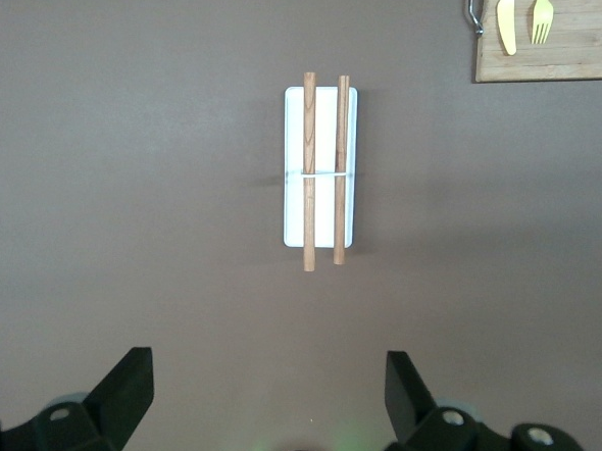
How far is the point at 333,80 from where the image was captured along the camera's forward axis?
0.582m

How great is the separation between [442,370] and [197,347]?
0.415 meters

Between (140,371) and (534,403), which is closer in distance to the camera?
(140,371)

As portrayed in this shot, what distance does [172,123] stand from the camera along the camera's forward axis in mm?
597

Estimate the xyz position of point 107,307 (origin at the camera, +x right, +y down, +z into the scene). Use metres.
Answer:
(-0.324, 0.138, 0.655)

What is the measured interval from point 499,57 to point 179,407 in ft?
2.490

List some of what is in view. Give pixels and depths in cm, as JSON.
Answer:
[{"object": "tray", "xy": [325, 129], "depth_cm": 54.4}]

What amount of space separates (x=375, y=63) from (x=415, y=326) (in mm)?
417

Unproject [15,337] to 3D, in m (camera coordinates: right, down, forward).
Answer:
(-0.490, 0.192, 0.666)

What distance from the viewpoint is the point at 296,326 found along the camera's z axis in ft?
2.153

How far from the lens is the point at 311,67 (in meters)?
0.580

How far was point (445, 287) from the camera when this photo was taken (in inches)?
25.18

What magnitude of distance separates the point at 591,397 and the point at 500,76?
1.819 feet

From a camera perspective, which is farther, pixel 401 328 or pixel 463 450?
pixel 401 328

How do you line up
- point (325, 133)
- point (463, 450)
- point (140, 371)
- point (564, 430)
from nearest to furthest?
point (463, 450) → point (140, 371) → point (325, 133) → point (564, 430)

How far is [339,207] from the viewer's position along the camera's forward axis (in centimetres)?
53.4

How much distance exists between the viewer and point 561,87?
1.903 ft

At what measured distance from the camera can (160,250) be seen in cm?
63.5
